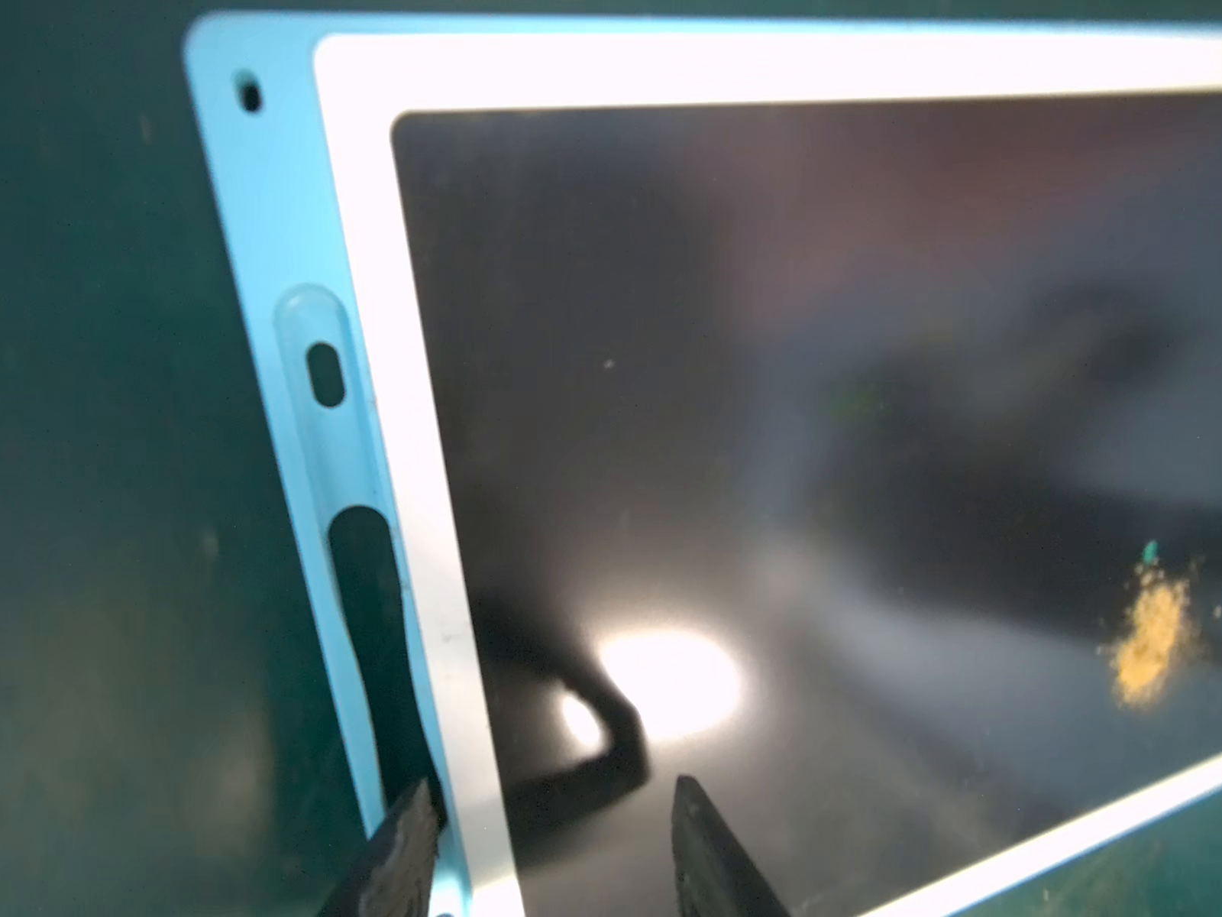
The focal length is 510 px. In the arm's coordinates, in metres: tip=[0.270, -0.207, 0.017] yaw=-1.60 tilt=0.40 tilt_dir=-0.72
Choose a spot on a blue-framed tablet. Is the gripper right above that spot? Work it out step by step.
Blue-framed tablet: pixel (777, 341)
Going straight down, the gripper lands at: (551, 771)
Offset right in the image ~ 0.044 m
Offset up in the image ~ 0.074 m
Image right, in the arm's axes = (cos(yaw), sin(yaw)) = (cos(-1.60), sin(-1.60)) = (-0.029, -1.000)
Image up, in the arm's axes = (-sin(yaw), cos(yaw)) = (1.000, -0.029)
Move = offset right * image right + offset up * image up = 0.044 * (-0.029, -1.000) + 0.074 * (1.000, -0.029) = (0.073, -0.046) m
Target = tip + move = (0.270, -0.207) + (0.073, -0.046) = (0.343, -0.253) m
Distance to move = sqrt(0.073**2 + (-0.046)**2) = 0.086 m
Lined up (within 0.02 m)? 0.086 >= 0.02, so no
